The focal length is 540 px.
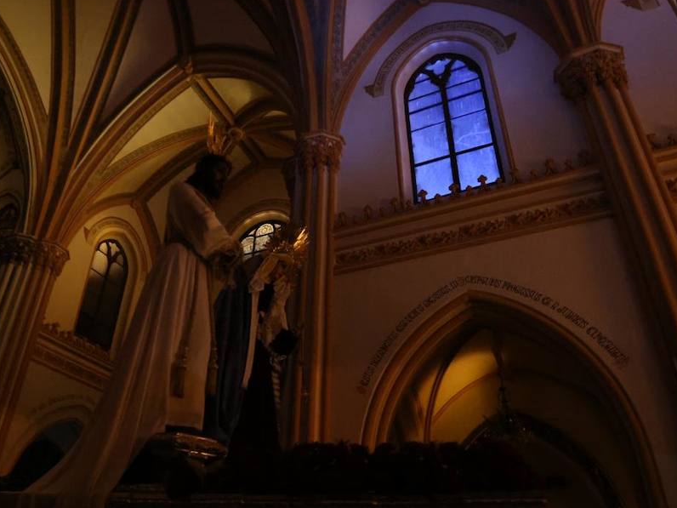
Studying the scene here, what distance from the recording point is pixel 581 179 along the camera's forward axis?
238 inches

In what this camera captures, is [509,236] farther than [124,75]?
No

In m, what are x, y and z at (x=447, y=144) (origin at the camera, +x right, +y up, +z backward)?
(1.45, 1.46, -7.58)

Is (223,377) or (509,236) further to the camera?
(509,236)

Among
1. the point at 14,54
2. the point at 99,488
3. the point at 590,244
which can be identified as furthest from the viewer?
the point at 14,54

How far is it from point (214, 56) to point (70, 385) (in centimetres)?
678

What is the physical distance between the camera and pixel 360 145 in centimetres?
786

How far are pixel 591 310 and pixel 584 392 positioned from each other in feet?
11.1

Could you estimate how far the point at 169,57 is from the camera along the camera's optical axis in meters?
10.6

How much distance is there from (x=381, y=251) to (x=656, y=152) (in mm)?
2943

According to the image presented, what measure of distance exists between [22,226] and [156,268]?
29.1 feet

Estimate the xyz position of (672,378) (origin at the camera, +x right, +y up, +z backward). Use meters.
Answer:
(2.68, -1.02, -4.56)

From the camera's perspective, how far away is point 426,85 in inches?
332

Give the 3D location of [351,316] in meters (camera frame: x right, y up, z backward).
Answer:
(0.14, -0.72, -6.25)

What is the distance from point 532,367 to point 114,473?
24.4 feet

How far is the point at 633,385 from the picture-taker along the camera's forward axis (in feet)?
15.5

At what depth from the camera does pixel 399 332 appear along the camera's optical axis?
5890 mm

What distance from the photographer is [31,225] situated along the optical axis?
32.6ft

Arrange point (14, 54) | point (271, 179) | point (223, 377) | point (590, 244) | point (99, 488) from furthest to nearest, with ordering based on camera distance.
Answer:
point (271, 179)
point (14, 54)
point (590, 244)
point (223, 377)
point (99, 488)

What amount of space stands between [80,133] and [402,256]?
296 inches

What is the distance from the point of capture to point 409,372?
5.80m

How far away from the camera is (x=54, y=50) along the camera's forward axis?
10124mm
